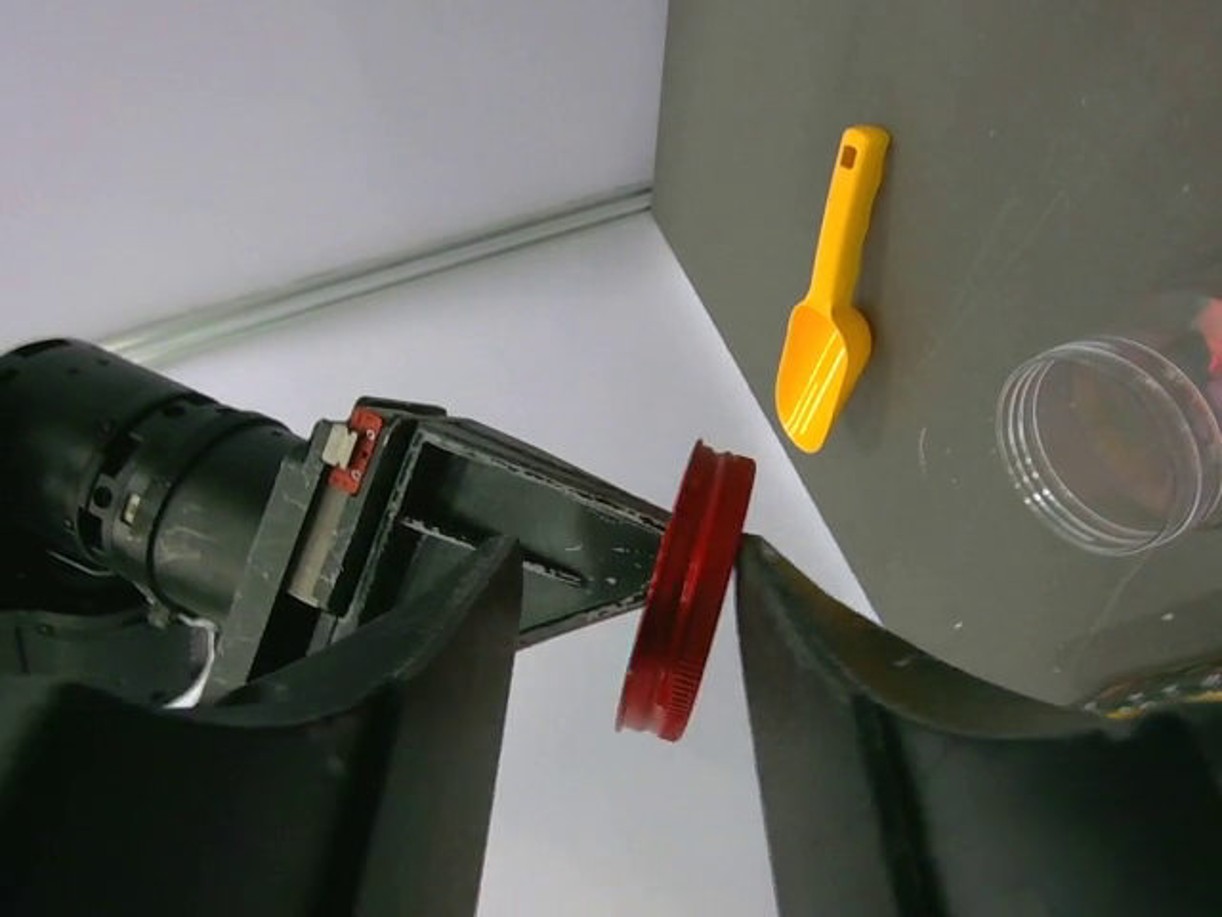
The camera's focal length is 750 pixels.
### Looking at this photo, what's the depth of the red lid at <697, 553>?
0.137 m.

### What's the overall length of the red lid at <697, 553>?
0.056 m.

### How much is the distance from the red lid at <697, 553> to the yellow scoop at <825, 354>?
0.401 m.

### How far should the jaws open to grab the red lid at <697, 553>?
0.014 m.

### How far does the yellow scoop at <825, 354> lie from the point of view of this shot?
0.507 m.

